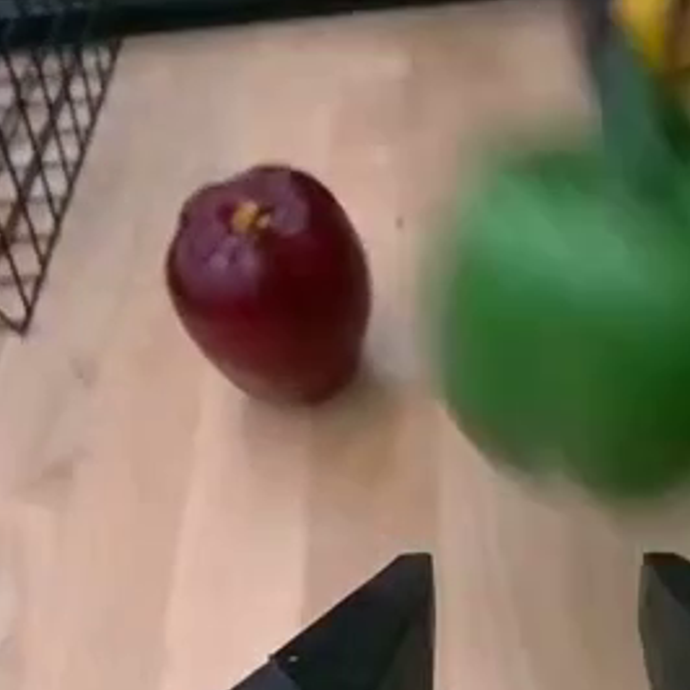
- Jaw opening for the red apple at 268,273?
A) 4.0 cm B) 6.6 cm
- B)
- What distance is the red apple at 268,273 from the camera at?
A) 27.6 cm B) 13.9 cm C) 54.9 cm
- A)
